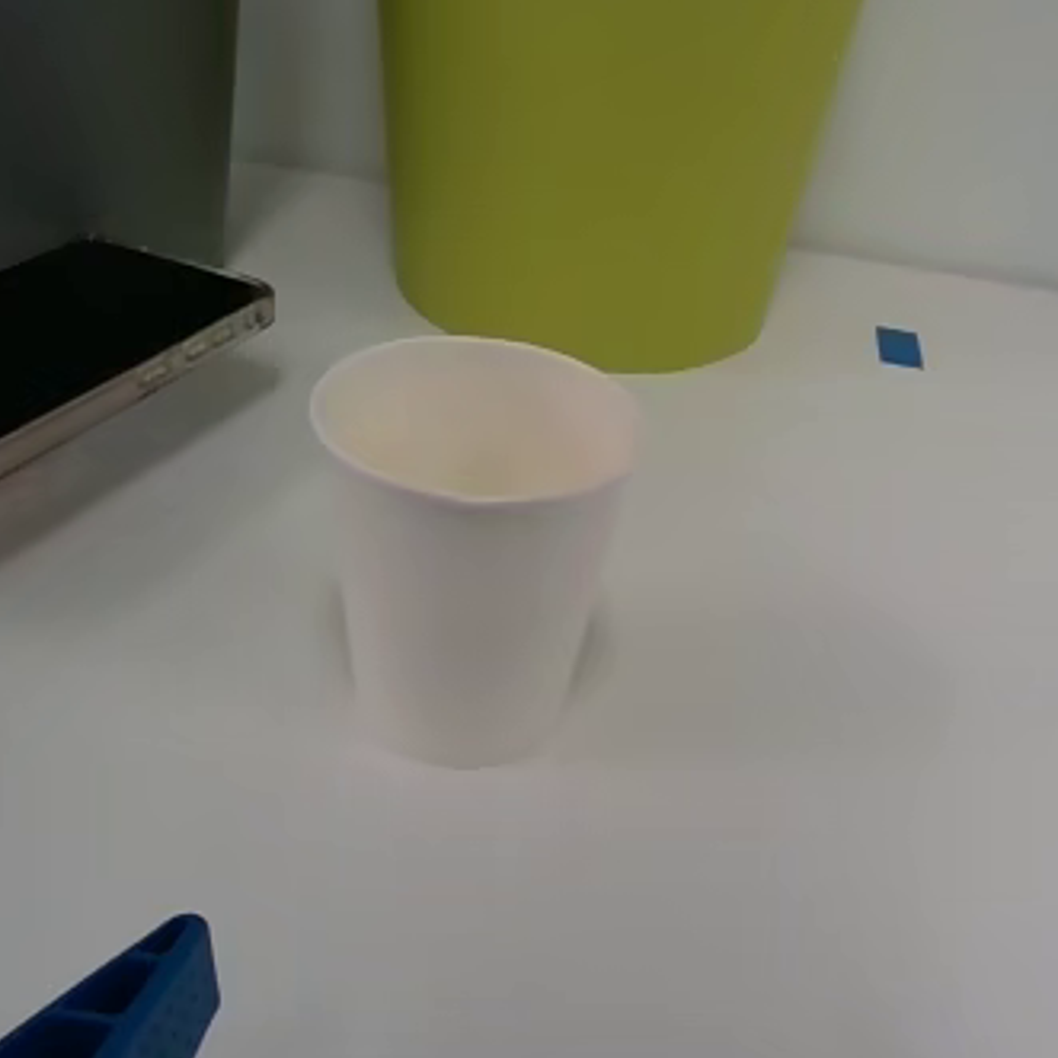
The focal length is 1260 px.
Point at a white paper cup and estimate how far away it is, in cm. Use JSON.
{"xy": [474, 519], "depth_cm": 24.7}
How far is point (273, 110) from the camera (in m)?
0.60
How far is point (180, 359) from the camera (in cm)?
37.0
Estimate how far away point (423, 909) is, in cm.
26.4
